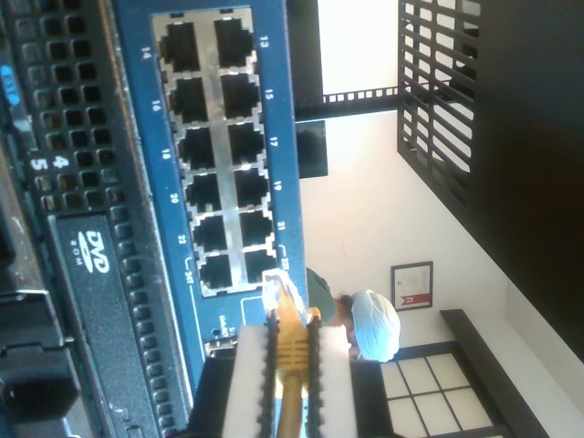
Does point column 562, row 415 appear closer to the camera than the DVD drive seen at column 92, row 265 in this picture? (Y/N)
N
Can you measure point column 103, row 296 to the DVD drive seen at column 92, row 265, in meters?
My estimate is 0.011 m.
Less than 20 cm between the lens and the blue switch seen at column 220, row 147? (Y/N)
Y
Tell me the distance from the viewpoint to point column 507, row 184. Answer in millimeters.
Close to 365 mm.
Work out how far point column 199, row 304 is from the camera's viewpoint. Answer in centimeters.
Depth: 18.5 cm.
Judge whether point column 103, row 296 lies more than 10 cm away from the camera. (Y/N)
Y
